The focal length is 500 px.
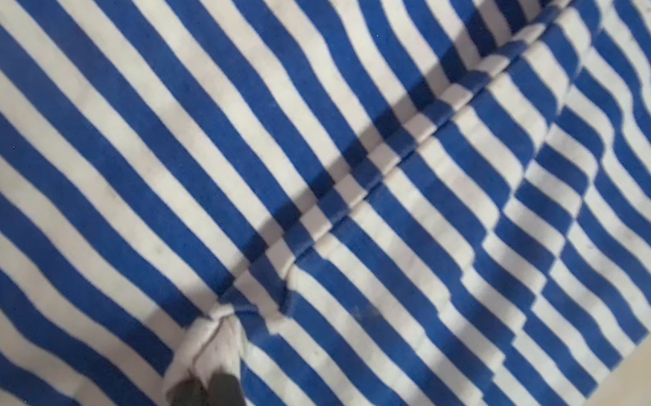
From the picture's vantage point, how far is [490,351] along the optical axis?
0.141 metres

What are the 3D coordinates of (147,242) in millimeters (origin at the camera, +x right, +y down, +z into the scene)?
(-35, 7, 93)

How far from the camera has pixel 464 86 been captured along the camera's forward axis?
116 mm

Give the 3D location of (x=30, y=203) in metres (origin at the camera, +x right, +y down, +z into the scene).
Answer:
(-0.052, 0.001, 0.080)

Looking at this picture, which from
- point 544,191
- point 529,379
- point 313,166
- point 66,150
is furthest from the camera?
point 529,379

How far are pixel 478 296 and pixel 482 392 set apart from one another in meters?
0.023

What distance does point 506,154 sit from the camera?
12.4 cm

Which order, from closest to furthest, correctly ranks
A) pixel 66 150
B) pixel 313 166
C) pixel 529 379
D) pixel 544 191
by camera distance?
1. pixel 66 150
2. pixel 313 166
3. pixel 544 191
4. pixel 529 379

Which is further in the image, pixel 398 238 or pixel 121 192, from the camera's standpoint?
pixel 398 238

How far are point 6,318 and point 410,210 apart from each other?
0.281 feet

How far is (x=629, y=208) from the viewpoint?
156 mm

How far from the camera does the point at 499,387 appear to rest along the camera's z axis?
0.153 m

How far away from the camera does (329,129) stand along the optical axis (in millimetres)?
106

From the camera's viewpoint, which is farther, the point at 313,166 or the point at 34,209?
the point at 313,166

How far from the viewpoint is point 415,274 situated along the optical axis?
124 millimetres

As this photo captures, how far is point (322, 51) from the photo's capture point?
0.099 metres

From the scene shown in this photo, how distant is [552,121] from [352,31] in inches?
2.08

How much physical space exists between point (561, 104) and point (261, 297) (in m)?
0.079

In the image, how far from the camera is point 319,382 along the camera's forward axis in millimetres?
124

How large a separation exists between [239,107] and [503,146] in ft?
0.200

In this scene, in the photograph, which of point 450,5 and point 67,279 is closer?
point 67,279

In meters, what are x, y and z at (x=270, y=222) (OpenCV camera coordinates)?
(-0.012, 0.003, 0.106)
